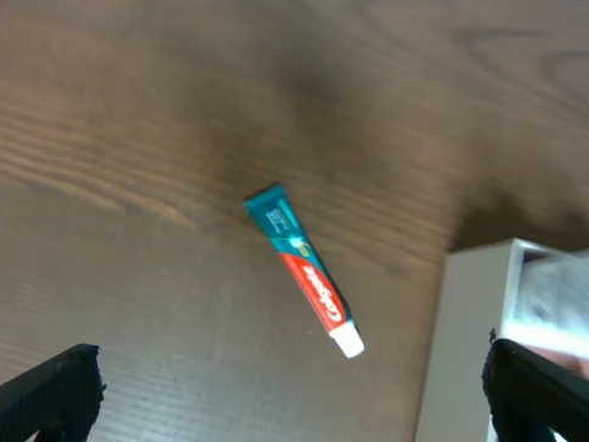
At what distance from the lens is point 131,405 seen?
28.8 centimetres

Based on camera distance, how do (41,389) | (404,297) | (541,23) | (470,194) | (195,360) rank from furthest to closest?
(541,23) > (470,194) > (404,297) > (195,360) > (41,389)

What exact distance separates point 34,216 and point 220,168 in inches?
5.83

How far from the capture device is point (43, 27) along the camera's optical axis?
1.090 ft

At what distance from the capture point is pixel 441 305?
0.340 m

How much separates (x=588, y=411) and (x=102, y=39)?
0.394 meters

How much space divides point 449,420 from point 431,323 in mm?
81

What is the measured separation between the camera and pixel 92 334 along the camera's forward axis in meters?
0.293

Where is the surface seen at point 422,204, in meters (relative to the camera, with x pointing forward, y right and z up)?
(0.358, 0.114, 0.015)

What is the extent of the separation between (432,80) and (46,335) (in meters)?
0.397

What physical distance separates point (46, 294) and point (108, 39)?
0.716ft

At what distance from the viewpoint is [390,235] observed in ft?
1.141

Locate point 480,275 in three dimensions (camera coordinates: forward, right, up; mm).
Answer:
(298, 138, -41)

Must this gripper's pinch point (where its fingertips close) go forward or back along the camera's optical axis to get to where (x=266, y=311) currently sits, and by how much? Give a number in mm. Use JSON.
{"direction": "forward", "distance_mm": 223}

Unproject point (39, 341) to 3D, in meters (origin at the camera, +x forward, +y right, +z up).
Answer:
(0.286, -0.187, -0.089)

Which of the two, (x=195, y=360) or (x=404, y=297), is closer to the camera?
(x=195, y=360)

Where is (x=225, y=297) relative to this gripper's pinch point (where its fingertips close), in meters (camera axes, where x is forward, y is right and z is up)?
(0.219, -0.052, -0.027)

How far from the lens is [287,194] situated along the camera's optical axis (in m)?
0.340

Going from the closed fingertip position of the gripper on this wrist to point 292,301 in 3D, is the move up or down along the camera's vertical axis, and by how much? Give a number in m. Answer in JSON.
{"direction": "down", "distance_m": 0.031}

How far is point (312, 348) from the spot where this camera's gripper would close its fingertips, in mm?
234

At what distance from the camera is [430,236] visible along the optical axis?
354 mm

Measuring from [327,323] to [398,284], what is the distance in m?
0.074

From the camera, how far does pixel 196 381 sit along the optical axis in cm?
29.9

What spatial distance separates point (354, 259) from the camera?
33.8cm

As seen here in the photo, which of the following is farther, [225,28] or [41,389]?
[225,28]

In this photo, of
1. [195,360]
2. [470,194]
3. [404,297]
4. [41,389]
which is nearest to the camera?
[41,389]

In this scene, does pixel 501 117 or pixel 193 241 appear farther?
pixel 501 117
